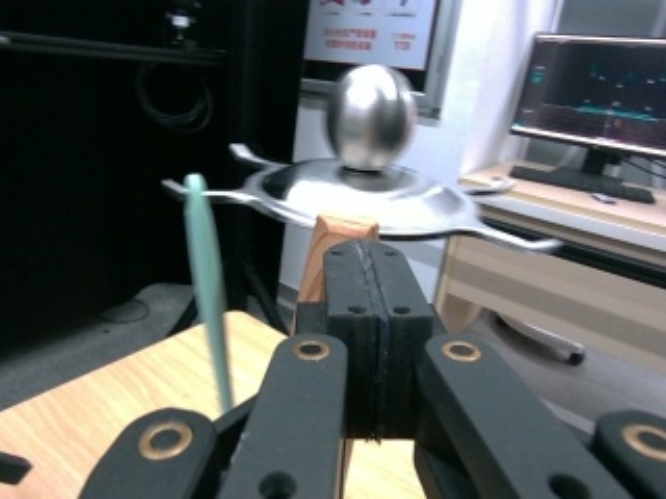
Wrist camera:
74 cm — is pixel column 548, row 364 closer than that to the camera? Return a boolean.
False

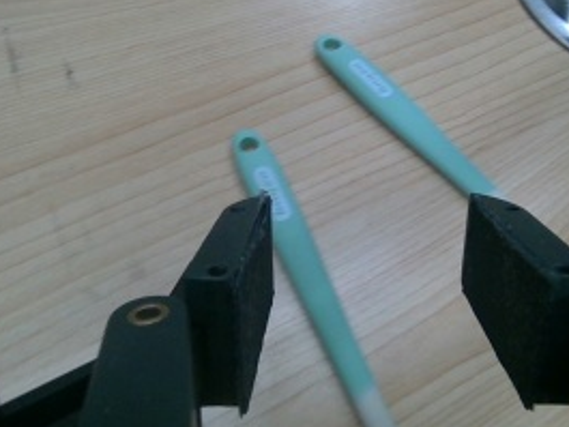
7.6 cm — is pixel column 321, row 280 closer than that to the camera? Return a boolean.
False

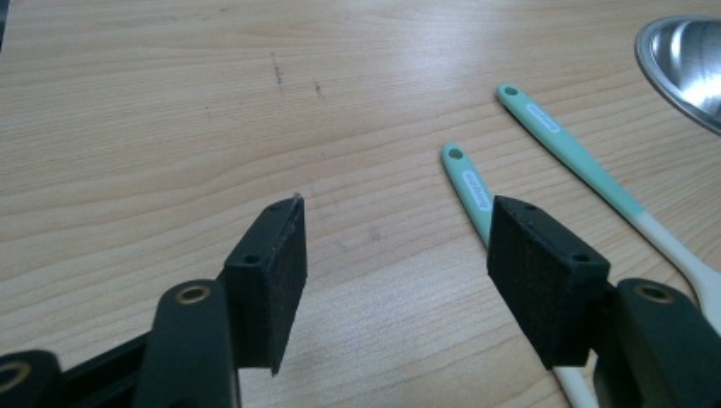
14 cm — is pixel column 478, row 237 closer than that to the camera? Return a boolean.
False

